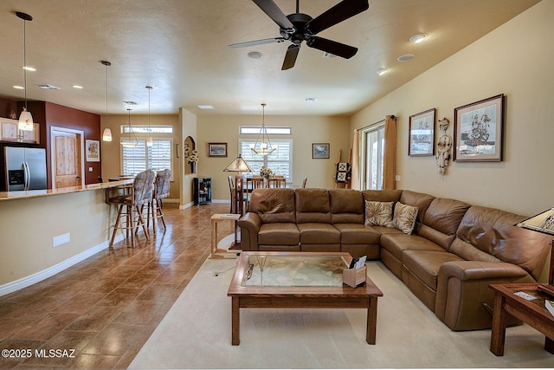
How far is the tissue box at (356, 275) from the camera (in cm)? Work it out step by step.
Edges: (342, 276), (366, 276)
Physical size ≈ 19.2 cm
Size in the image = 366 - 342 = 24 px
Focal length ≈ 270 px
Depth = focal length · physical size / size in the image = 270 · 19.2 / 24 = 216.0 cm
